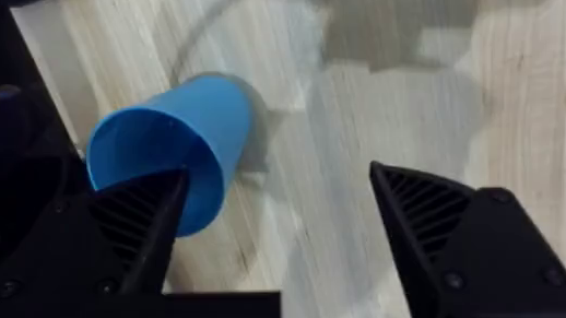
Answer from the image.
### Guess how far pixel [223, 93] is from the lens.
The camera is 250 mm from pixel [223, 93].

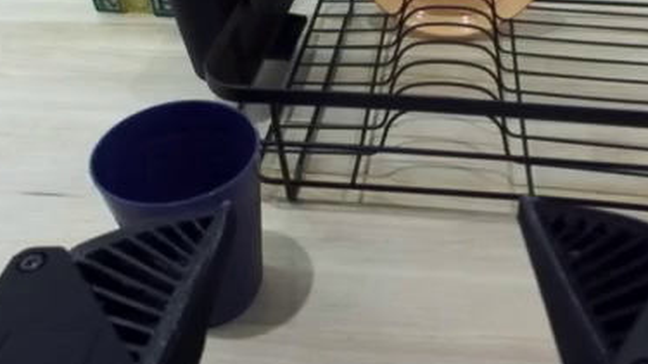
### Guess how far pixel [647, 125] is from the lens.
The camera is 305 mm from pixel [647, 125].

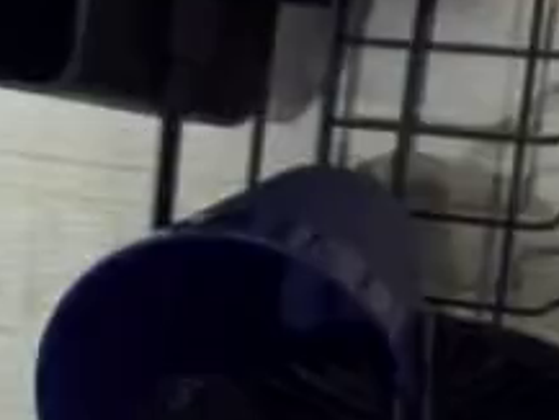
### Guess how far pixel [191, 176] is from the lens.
The camera is 345 mm from pixel [191, 176].

